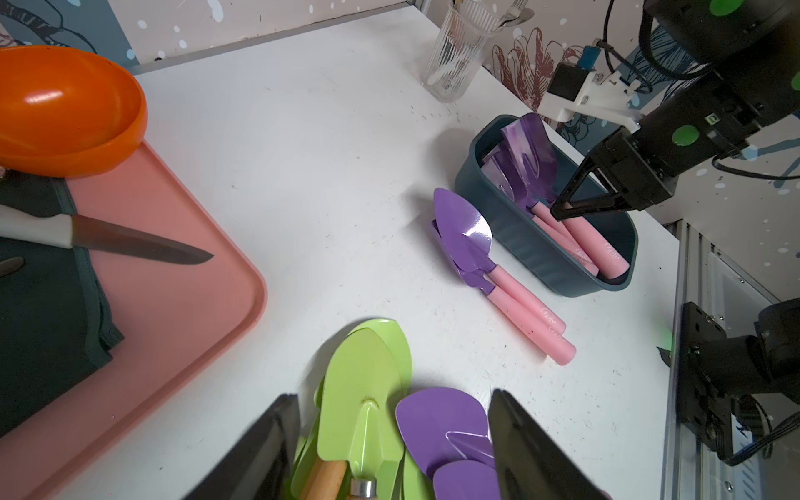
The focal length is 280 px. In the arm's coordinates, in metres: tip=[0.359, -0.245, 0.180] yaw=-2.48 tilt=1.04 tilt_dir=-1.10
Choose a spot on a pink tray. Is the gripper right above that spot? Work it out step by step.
Pink tray: pixel (181, 309)
Going straight down, the gripper lands at: (337, 415)
Gap right in the image ≈ -0.129 m
Gap up in the image ≈ 0.070 m
Image right, in the arm's axes = (cos(yaw), sin(yaw)) = (cos(-2.48), sin(-2.48)) = (-0.789, -0.614)
Image up, in the arm's axes = (-sin(yaw), cos(yaw)) = (0.614, -0.789)
Move = gap right × image right + gap up × image up = -0.129 × (-0.789, -0.614) + 0.070 × (0.614, -0.789) = (0.145, 0.024) m
New position = tip + move = (0.359, -0.245) + (0.145, 0.024) = (0.504, -0.221) m
Length of the move = √(0.145² + 0.024²) = 0.147 m
Lined up (within 0.02 m)? 0.147 ≥ 0.02, so no
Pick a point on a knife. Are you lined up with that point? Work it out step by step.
Knife: pixel (65, 231)
Going straight down, the gripper lands at: (337, 415)
Gap right in the image ≈ -0.217 m
Gap up in the image ≈ 0.113 m
Image right, in the arm's axes = (cos(yaw), sin(yaw)) = (cos(-2.48), sin(-2.48)) = (-0.789, -0.614)
Image up, in the arm's axes = (-sin(yaw), cos(yaw)) = (0.614, -0.789)
Move = gap right × image right + gap up × image up = -0.217 × (-0.789, -0.614) + 0.113 × (0.614, -0.789) = (0.241, 0.044) m
New position = tip + move = (0.359, -0.245) + (0.241, 0.044) = (0.600, -0.201) m
Length of the move = √(0.241² + 0.044²) = 0.245 m
Lined up (within 0.02 m)? 0.245 ≥ 0.02, so no
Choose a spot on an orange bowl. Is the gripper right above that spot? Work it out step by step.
Orange bowl: pixel (73, 106)
Going straight down, the gripper lands at: (337, 415)
Gap right in the image ≈ -0.250 m
Gap up in the image ≈ 0.215 m
Image right, in the arm's axes = (cos(yaw), sin(yaw)) = (cos(-2.48), sin(-2.48)) = (-0.789, -0.614)
Image up, in the arm's axes = (-sin(yaw), cos(yaw)) = (0.614, -0.789)
Move = gap right × image right + gap up × image up = -0.250 × (-0.789, -0.614) + 0.215 × (0.614, -0.789) = (0.329, -0.016) m
New position = tip + move = (0.359, -0.245) + (0.329, -0.016) = (0.688, -0.261) m
Length of the move = √(0.329² + (-0.016)²) = 0.329 m
Lined up (within 0.02 m)? 0.329 ≥ 0.02, so no
